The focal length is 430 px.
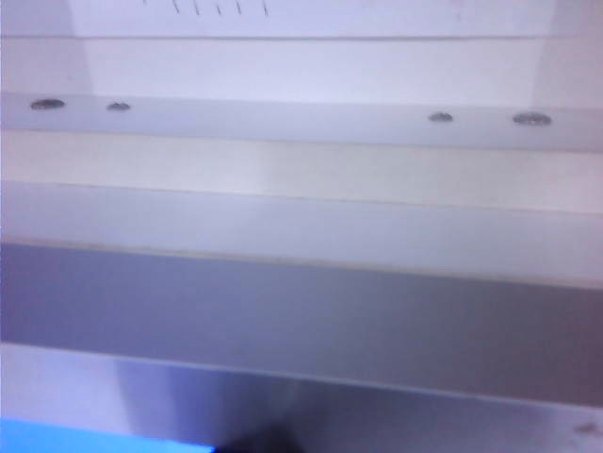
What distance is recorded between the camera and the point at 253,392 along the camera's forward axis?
0.075 m

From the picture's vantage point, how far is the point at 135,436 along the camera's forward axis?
3.15 inches

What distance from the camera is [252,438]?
0.078 meters

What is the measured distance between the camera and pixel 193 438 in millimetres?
78

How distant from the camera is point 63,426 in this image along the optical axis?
8.0cm

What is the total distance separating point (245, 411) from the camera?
2.94 inches

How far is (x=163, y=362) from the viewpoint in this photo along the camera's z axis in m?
0.071
